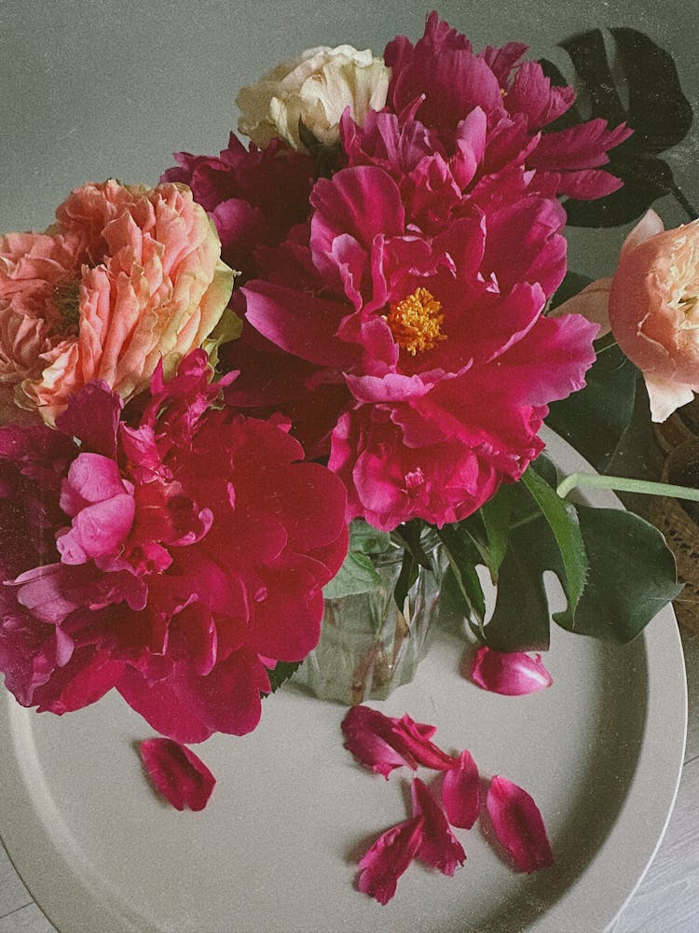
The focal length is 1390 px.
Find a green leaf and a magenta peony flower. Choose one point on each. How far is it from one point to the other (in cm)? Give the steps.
Green leaf: pixel (561, 536), depth ≈ 73.5 cm
Magenta peony flower: pixel (418, 344), depth ≈ 66.6 cm
Difference in the image plane ≈ 12.3 cm
Depth difference = 73.5 - 66.6 = 6.9 cm
Straight-line distance = √(difference in the image plane² + depth difference²) = √(12.3² + 6.9²) = 14.1 cm
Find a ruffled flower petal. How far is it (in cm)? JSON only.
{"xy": [391, 742], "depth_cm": 98.8}
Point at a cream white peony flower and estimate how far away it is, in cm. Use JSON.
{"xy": [312, 94], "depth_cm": 65.4}
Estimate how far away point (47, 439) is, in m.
0.604
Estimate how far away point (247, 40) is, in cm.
84.6
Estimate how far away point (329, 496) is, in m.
0.626
